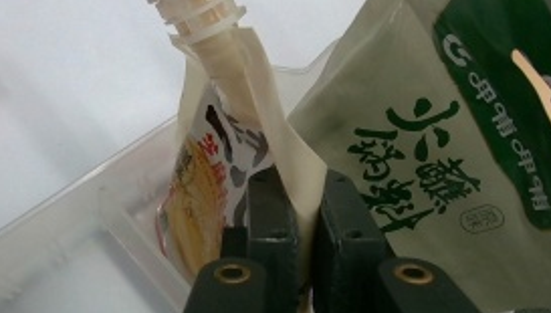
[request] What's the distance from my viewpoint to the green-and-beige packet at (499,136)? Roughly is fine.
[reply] That's 14 centimetres.
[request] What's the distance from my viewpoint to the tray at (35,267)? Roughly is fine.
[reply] That's 20 centimetres.
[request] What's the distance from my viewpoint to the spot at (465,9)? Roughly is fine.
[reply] That's 13 centimetres.
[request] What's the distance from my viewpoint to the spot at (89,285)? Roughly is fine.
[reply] That's 20 centimetres.
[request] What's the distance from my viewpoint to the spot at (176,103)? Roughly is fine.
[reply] That's 25 centimetres.
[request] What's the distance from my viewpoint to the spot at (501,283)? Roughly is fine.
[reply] That's 16 centimetres.
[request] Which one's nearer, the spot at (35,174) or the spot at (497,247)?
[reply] That would be the spot at (497,247).
